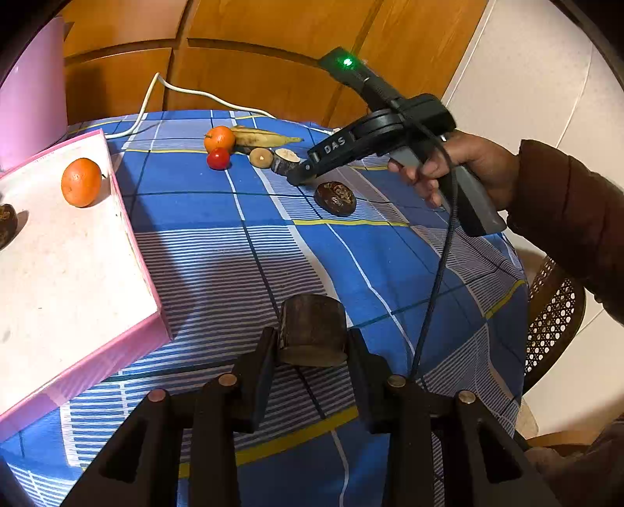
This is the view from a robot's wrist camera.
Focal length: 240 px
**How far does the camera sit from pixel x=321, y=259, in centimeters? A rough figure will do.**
19 centimeters or so.

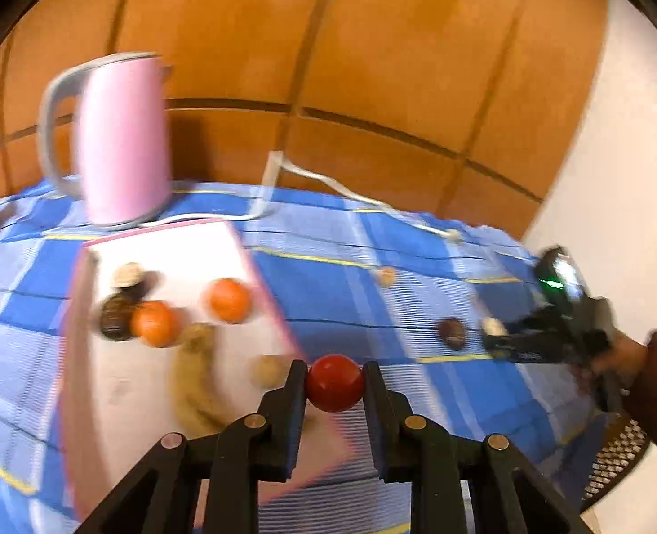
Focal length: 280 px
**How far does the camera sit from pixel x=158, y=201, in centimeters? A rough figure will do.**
34 centimeters or so.

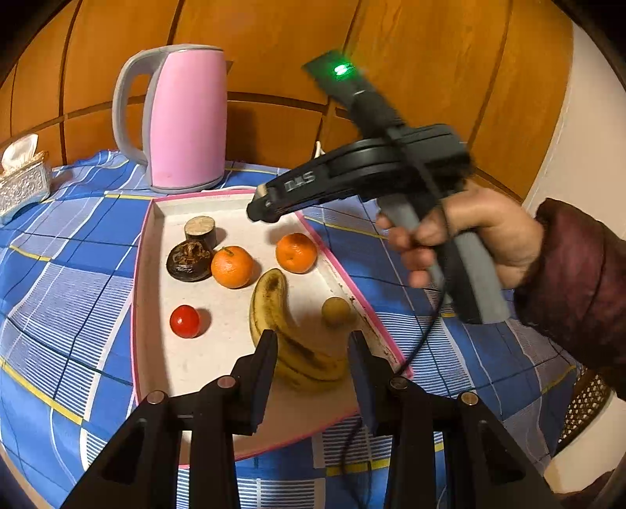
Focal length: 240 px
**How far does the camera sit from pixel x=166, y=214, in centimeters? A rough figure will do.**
28 centimeters or so.

